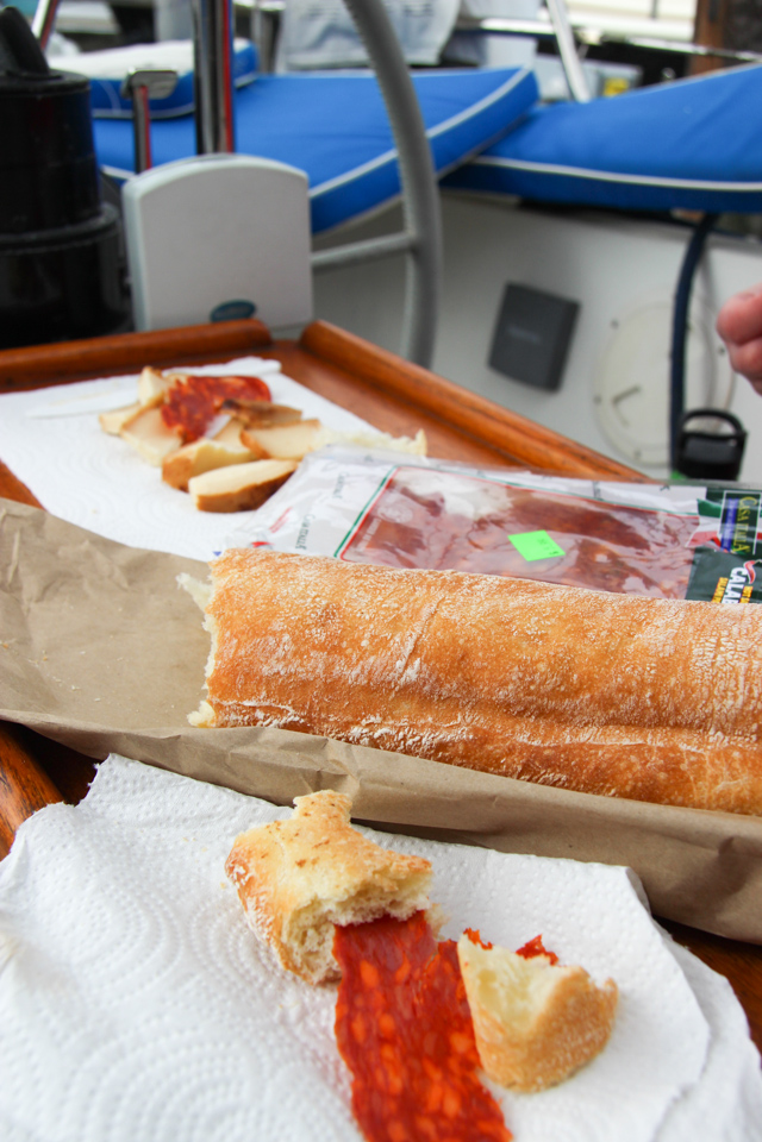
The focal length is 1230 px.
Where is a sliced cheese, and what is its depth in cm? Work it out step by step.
Location: (239, 485)
Endpoints: (193, 497), (295, 469)
Apparent size = sqrt((295 - 193)**2 + (497 - 469)**2) = 106 px
True size ~ 6.0 cm
Distance from the camera = focal length * true size / apparent size = 1230 * 6.0 / 106 = 69.6 cm
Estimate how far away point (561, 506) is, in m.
0.64
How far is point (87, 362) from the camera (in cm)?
83.9
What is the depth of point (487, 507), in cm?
63.7
